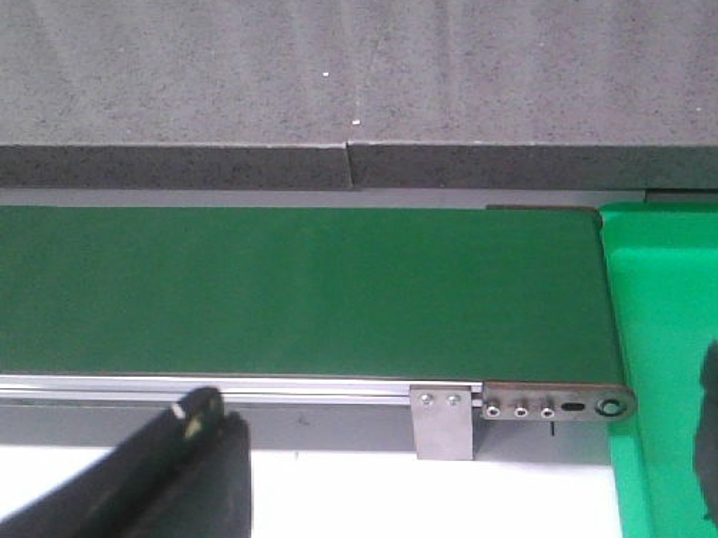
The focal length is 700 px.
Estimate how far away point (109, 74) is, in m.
0.610
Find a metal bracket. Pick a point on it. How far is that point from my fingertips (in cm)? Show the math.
Where the fingertips would meet: at (470, 431), depth ≈ 11.7 cm
Metal bracket: at (443, 408), depth ≈ 38.5 cm
Forward = object depth − fingertip depth = 38.5 − 11.7 = 26.8 cm
Right of the fingertips ≈ -0.8 cm
Down from the fingertips ≈ 6.1 cm
Straight-line distance = √(forward² + right² + down²) = √(26.8² + (-0.8)² + 6.1²) = 27.5 cm
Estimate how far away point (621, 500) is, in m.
0.369
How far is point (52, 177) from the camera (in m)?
0.542
